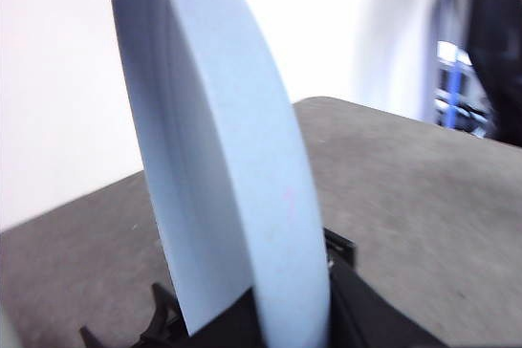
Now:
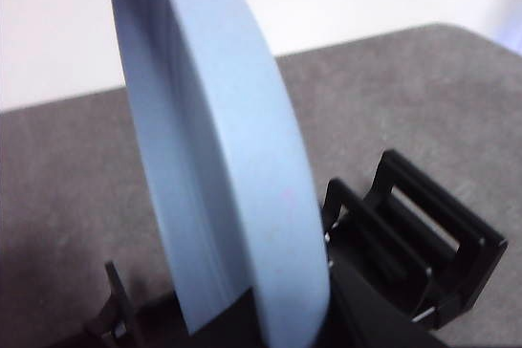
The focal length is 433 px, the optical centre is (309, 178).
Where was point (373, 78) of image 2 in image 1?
hidden
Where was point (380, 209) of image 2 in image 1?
hidden
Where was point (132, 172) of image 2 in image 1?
[79, 274]
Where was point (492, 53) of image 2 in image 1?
[352, 112]
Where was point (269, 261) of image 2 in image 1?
moved
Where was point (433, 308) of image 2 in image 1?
hidden
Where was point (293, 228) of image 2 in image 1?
moved
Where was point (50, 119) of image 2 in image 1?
out of view
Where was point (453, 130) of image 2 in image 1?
[329, 178]
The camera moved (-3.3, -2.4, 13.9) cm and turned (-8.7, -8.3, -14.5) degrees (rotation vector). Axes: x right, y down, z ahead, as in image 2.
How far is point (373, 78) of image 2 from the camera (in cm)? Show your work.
Match in image 1: hidden, so can't triangulate
Estimated depth ≈ 61.4 cm
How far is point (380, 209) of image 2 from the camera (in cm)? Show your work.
Match in image 1: hidden, so can't triangulate
Estimated depth ≈ 36.3 cm
